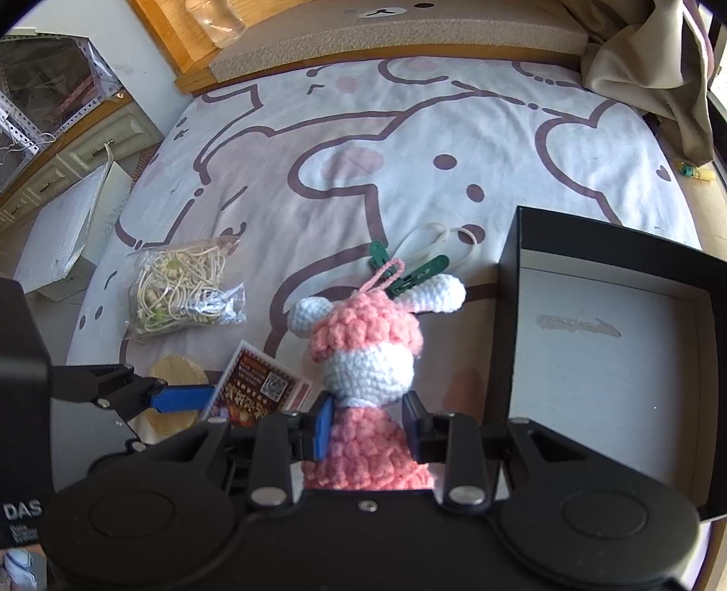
Determine whether the open black box at pixel column 605, row 364 or the crocheted doll at pixel column 364, row 359 is closer to the camera. Use a full sentence.

The nearer to the camera, of the open black box at pixel column 605, row 364 and the crocheted doll at pixel column 364, row 359, is the crocheted doll.

Point column 312, row 293 vs point column 201, row 237: is the first one nearer the camera?

Yep.

Compute the depth of point column 226, row 55 in camera coordinates. Use a full sentence.

The camera sees point column 226, row 55 at a depth of 37.2 cm.

Which is more close to camera, point column 281, row 30 or point column 363, row 205? Use a full sentence.

Between point column 281, row 30 and point column 363, row 205, the one closer to the camera is point column 363, row 205.

Depth of point column 586, row 414 from the viewer? Use a full sentence.

In camera coordinates, point column 586, row 414 has a depth of 18.6 cm.

